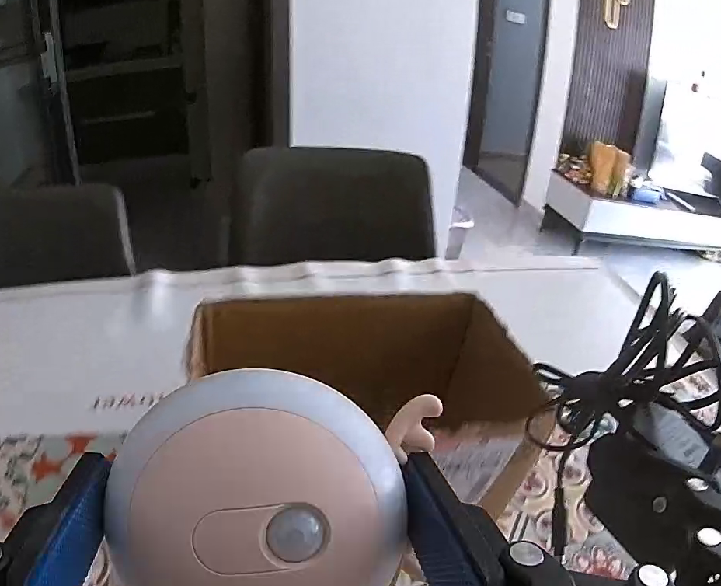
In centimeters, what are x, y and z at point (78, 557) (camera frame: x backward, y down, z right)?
(-7.2, 5.3, -5.4)

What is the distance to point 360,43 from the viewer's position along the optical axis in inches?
51.46

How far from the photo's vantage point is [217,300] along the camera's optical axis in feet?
1.134

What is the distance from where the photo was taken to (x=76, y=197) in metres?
0.628

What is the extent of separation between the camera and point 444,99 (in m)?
1.485

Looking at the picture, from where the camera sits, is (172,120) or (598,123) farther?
(172,120)

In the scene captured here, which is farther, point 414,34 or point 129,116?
point 129,116

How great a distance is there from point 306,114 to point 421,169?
64.7 cm

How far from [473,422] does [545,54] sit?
2.855 metres

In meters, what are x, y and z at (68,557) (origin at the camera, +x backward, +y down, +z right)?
(-0.068, 0.051, -0.054)

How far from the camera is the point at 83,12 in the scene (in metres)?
2.433

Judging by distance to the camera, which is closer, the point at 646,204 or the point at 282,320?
the point at 282,320

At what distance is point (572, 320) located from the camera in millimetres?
671

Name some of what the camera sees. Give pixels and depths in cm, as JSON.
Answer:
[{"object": "cardboard box", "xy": [361, 353], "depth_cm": 39.6}, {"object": "round sensor light", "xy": [256, 516], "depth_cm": 8.3}]

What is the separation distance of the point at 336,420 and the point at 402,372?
32.6 centimetres

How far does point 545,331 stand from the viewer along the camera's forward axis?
2.089ft

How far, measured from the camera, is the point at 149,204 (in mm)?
2514

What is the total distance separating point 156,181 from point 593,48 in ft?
9.320
